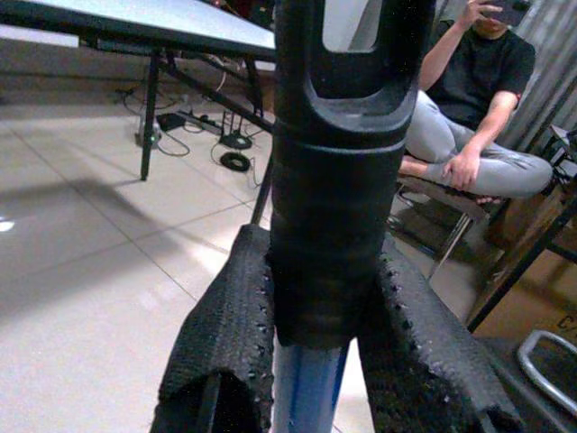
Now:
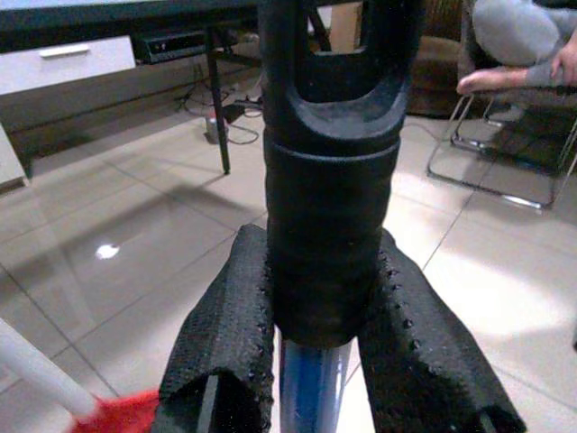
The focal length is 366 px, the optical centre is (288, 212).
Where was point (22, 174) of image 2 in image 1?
out of view
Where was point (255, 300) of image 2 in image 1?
on the gripper
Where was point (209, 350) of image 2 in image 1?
on the gripper
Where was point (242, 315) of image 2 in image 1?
on the gripper
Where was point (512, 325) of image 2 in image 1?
hidden
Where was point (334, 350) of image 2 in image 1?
on the gripper
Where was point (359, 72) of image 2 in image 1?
on the gripper
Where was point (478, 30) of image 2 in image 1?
hidden
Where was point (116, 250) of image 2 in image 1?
out of view
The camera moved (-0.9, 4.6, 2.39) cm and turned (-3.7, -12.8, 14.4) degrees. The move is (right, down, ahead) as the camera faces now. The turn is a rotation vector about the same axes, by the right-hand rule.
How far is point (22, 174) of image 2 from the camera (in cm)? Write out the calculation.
In image 1: out of view, so can't triangulate
Depth by eye ≈ 136.9 cm
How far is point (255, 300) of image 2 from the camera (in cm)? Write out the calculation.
In image 1: it moves with the camera, so can't triangulate
Depth by eye ≈ 6.3 cm
